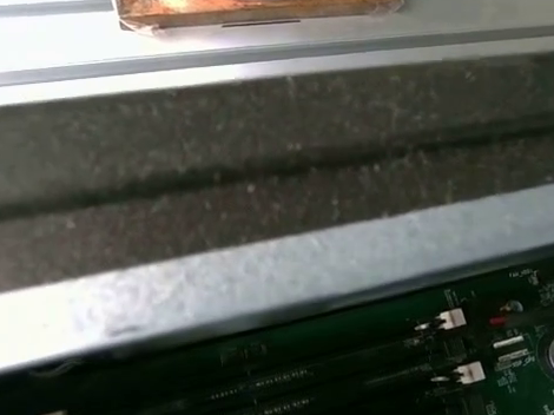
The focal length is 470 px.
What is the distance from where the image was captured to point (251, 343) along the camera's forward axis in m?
0.18

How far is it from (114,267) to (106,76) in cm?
22.3

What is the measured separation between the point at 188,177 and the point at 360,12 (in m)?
0.27

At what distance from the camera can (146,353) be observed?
0.17 metres

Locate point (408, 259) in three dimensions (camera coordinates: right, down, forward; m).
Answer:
(0.011, 0.004, 0.037)

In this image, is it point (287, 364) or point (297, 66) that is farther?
point (297, 66)

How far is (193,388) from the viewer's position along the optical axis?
167 millimetres

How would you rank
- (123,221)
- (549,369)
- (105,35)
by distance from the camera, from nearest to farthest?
(123,221), (549,369), (105,35)

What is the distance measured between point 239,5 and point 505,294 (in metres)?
0.20

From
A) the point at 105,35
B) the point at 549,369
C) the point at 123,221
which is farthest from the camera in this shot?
the point at 105,35

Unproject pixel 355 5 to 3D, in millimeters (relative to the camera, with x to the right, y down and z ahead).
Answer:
(45, -115, 266)

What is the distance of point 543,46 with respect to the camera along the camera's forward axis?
290mm

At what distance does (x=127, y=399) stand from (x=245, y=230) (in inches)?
5.98

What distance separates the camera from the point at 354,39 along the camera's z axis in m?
0.27

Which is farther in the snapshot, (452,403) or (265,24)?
(265,24)

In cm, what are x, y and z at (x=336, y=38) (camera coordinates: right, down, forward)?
(3.4, -9.5, 26.3)

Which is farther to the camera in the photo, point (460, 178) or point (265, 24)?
point (265, 24)

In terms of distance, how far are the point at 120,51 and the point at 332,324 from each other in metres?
0.17

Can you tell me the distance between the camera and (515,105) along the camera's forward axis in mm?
42

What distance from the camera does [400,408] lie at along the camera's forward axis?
6.87 inches

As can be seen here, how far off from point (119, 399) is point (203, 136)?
0.15m

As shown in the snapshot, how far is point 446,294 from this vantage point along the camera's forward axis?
19.7 cm

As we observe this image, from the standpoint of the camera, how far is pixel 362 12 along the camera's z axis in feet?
0.89
